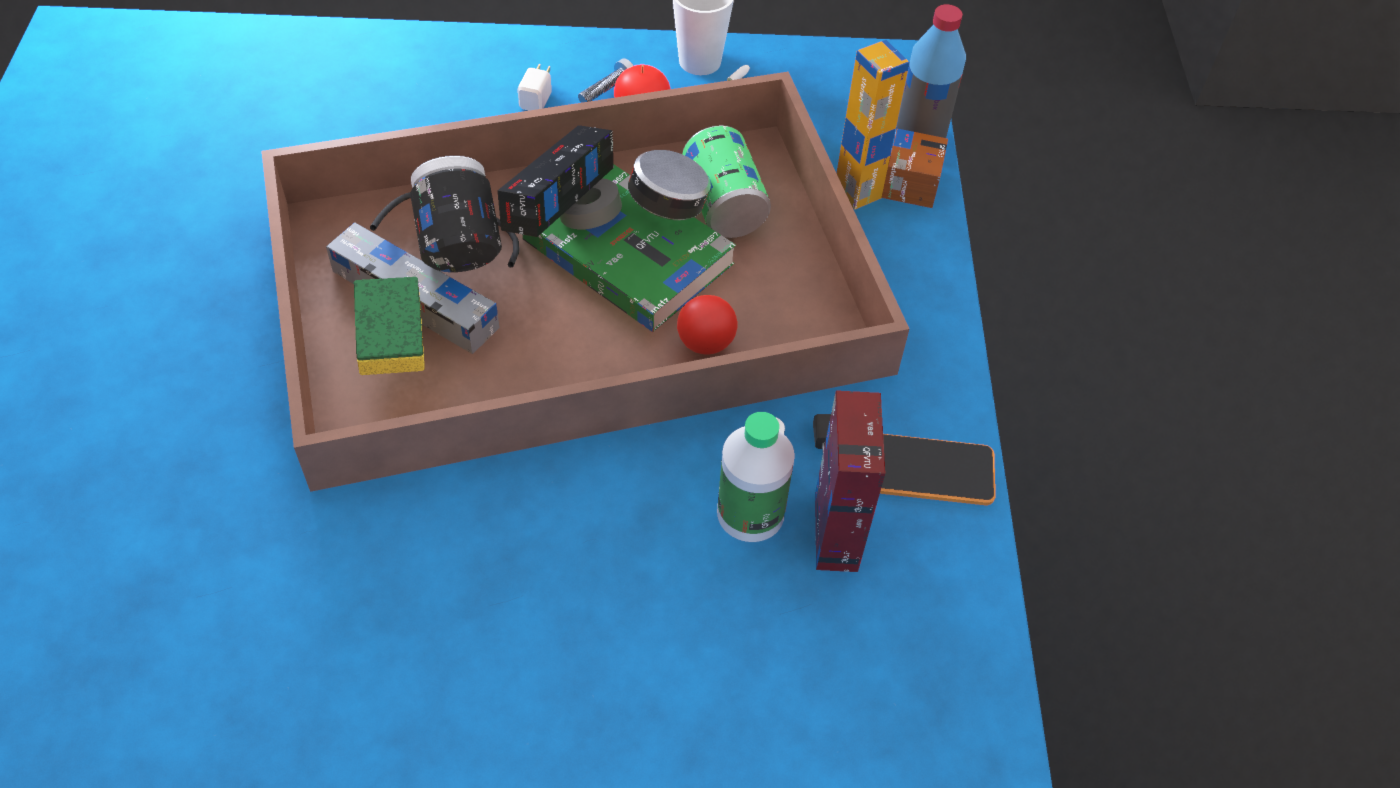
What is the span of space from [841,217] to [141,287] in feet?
2.464

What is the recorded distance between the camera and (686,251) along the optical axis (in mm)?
1414

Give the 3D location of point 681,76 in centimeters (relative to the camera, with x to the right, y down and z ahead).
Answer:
(-2.3, -39.6, 163.4)

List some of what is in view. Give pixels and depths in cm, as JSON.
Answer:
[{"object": "box", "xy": [871, 121], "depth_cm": 140.0}]

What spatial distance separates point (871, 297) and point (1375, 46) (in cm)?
161.5

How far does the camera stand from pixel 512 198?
1.304 metres

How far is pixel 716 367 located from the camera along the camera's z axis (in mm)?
1270

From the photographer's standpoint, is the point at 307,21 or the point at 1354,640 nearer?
the point at 307,21

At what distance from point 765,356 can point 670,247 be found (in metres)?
0.207

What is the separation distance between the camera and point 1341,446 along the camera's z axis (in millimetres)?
2082

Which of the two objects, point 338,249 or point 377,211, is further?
point 377,211

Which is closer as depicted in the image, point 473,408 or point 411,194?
point 473,408

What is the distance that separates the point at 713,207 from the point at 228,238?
1.756 feet

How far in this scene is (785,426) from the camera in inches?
52.02

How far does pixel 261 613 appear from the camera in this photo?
1.176 m

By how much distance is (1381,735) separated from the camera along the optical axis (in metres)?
1.793

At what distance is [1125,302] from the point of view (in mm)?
2247

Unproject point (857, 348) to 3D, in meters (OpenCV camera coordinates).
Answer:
(0.157, -0.045, 1.309)
